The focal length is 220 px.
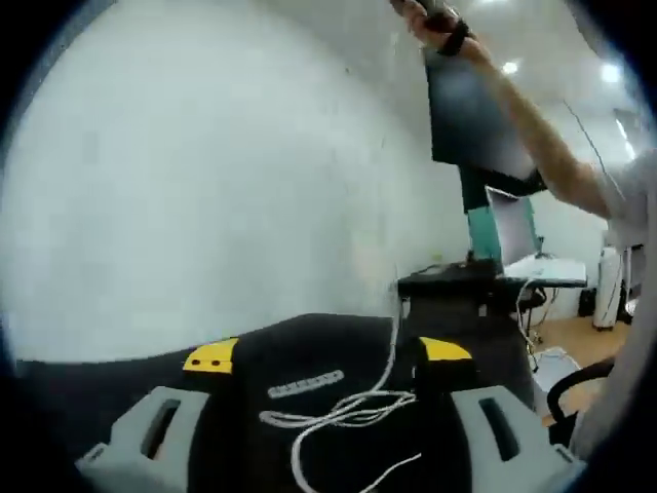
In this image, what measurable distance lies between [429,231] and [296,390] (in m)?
2.09

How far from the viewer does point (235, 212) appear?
0.62 metres

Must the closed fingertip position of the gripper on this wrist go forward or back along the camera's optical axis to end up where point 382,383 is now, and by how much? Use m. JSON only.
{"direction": "forward", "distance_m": 0.159}

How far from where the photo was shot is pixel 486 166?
18.70 inches

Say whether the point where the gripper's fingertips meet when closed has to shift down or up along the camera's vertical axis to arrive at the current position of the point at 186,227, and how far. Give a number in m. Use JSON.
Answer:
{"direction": "up", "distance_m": 0.104}

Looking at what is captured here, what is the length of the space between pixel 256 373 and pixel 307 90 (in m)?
1.18

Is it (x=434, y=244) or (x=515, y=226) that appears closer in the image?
(x=515, y=226)

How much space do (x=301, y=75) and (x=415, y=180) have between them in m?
1.41

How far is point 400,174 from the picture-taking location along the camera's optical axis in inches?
64.03

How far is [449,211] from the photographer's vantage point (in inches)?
85.97

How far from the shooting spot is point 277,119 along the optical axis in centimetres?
76.1

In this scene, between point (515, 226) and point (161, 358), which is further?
point (515, 226)

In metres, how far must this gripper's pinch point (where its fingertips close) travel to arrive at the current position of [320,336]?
0.46

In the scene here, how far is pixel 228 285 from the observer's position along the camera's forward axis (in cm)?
58.2

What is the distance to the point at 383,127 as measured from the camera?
149.9 cm

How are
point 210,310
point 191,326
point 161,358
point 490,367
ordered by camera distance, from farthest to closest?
point 210,310 → point 191,326 → point 161,358 → point 490,367

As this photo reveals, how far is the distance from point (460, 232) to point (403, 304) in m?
1.36

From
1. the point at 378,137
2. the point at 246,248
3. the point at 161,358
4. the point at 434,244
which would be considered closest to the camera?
the point at 161,358

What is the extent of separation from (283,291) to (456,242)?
211.2 cm

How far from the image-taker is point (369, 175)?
4.095 ft

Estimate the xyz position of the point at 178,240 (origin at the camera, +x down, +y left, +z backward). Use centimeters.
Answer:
(-1.7, 41.3, -47.3)

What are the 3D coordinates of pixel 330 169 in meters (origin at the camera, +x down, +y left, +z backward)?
(-0.364, 0.013, -0.981)

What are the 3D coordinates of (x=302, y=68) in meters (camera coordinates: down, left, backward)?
(-0.974, 0.166, -0.877)

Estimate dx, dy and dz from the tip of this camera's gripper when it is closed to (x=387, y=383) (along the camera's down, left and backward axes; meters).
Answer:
(0.164, -0.089, -0.160)

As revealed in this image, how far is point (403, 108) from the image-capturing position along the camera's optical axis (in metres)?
1.92

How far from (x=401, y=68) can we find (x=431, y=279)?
6.010 ft

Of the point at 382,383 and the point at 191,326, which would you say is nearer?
the point at 382,383
